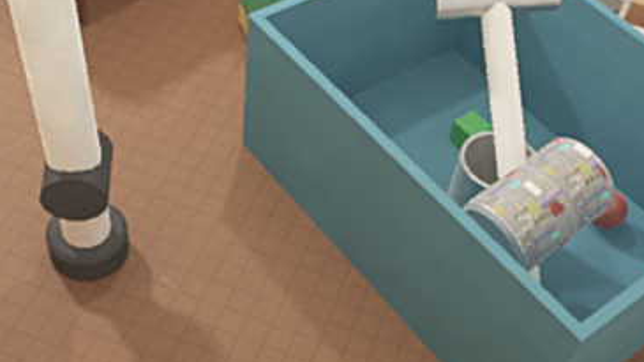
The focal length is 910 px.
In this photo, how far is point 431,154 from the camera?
94.9 cm

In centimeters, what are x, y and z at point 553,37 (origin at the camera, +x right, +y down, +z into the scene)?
(23.6, -14.6, 92.6)

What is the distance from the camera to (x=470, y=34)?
3.367 feet

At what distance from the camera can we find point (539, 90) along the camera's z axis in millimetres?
975

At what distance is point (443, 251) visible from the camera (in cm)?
71.4

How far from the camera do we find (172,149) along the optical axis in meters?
0.924

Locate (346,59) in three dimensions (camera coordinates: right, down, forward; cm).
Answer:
(2.6, -12.6, 93.7)

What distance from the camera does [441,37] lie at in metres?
1.030

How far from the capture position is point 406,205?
0.729m

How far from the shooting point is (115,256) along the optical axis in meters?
0.803
